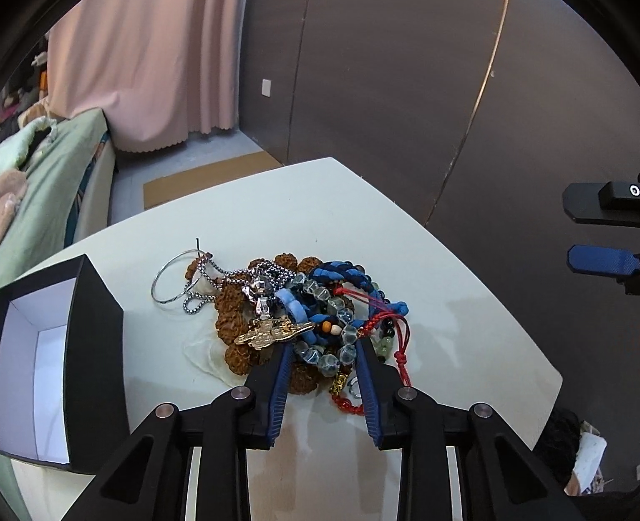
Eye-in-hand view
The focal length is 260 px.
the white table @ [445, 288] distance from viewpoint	7.3 inches
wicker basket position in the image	Not in frame
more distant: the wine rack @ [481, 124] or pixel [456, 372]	Not found
